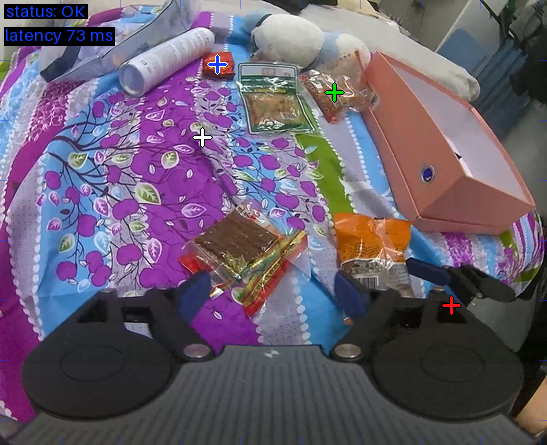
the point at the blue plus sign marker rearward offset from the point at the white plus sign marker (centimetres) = 10
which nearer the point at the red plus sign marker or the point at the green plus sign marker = point at the red plus sign marker
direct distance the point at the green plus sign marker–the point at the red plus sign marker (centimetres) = 39
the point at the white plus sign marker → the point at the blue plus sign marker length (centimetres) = 19
